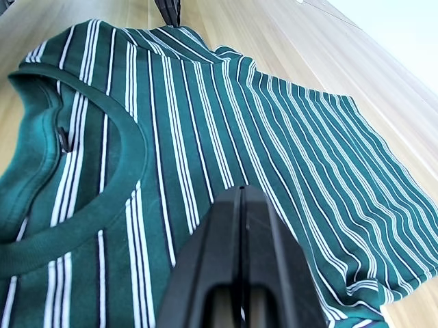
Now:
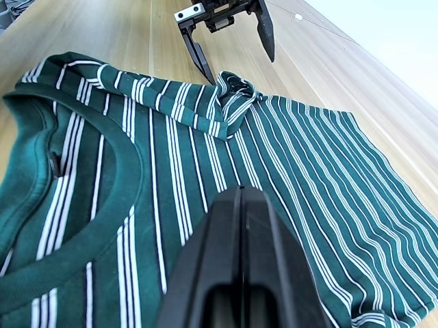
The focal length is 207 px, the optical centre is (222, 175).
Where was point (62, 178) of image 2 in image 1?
[71, 153]
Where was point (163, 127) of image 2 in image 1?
[164, 108]
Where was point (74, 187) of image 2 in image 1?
[82, 162]
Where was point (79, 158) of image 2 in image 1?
[85, 135]
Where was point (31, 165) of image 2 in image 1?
[40, 140]
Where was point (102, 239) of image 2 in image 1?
[111, 210]
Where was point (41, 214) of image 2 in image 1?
[53, 186]
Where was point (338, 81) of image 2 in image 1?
[339, 66]
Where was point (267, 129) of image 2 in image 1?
[267, 111]
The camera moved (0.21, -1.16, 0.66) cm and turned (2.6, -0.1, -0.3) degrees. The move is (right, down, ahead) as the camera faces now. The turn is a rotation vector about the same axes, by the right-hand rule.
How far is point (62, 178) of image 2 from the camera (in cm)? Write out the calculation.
In image 1: (71, 153)
Lens distortion: small
Without the rotation = (71, 153) rotated by (-2.6, 0.1, 0.3) degrees = (72, 162)
Shift in y = 162 − 178 = -16 px
Pixels from centre = 162 − 175 = -13 px
Depth = (focal length × move down − pixels from centre × move ahead) / shift = (207 × (-1.16) − (-13) × 0.66) / (-16) = (-240.12 − (-8.58)) / (-16) = -231.54 / (-16) = 14.5 cm
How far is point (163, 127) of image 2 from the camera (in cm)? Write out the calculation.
In image 1: (164, 108)
Lens distortion: small
Without the rotation = (164, 108) rotated by (-2.6, 0.1, 0.3) degrees = (165, 118)
Shift in y = 118 − 127 = -9 px, too small to triangulate
Estimated depth ≈ 21.1 cm
